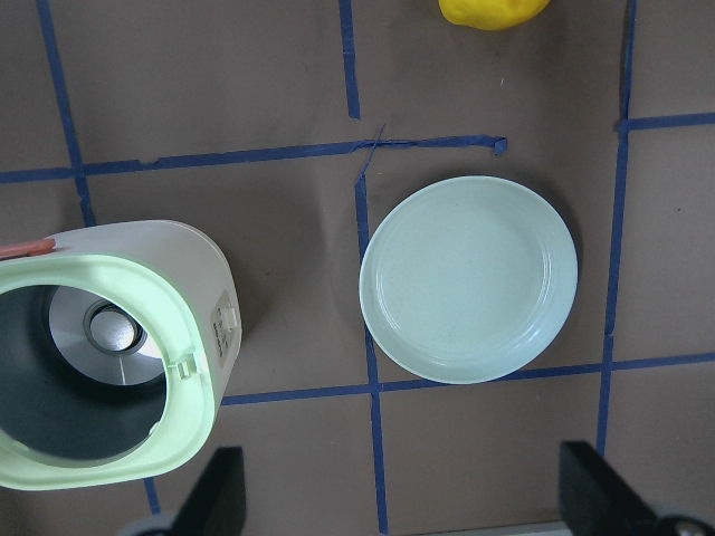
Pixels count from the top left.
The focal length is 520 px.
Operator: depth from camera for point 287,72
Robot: about 17.2 inches
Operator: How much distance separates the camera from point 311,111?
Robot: about 17.6 inches
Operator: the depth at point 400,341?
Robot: about 19.5 inches
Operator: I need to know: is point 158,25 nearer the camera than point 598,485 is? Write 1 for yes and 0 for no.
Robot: 0
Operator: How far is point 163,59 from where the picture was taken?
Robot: about 17.0 inches
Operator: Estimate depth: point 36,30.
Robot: about 16.5 inches
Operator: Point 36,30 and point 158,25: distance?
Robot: about 3.9 inches
